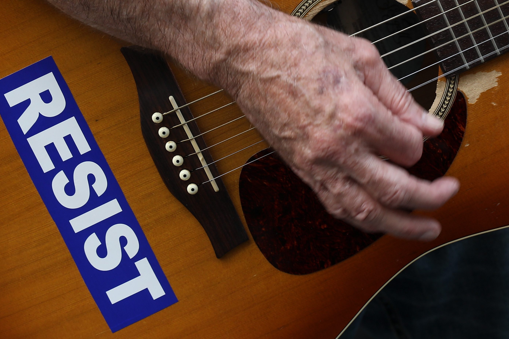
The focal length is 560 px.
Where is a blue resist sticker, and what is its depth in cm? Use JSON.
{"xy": [81, 194], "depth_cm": 38.6}
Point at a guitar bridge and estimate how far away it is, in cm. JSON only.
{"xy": [182, 150], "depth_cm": 38.4}
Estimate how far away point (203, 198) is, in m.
0.390
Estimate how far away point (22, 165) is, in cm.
38.5
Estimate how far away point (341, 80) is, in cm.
31.2
